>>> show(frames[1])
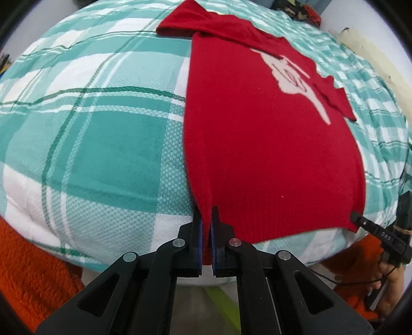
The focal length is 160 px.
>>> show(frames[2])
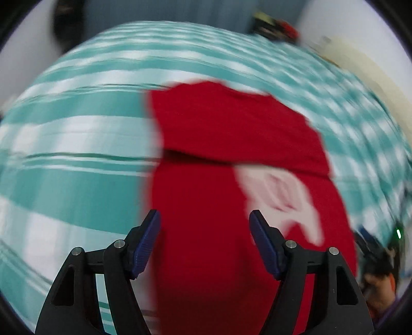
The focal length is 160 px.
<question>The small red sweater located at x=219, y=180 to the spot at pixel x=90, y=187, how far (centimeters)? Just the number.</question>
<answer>16.2</answer>
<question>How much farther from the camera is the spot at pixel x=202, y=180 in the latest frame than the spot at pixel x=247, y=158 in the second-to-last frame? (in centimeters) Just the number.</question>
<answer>7.0</answer>
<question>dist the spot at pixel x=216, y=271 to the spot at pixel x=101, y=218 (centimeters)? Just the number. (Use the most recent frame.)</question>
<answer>13.2</answer>
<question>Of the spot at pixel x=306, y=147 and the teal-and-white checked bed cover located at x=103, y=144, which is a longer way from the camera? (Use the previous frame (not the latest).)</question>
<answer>spot at pixel x=306, y=147</answer>
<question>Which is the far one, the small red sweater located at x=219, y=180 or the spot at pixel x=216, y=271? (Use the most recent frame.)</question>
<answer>small red sweater located at x=219, y=180</answer>
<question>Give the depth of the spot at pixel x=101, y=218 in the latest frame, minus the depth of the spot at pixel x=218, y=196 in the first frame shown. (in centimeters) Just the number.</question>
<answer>3.4</answer>
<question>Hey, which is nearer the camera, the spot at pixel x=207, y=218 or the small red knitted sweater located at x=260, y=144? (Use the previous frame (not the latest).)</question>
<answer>spot at pixel x=207, y=218</answer>
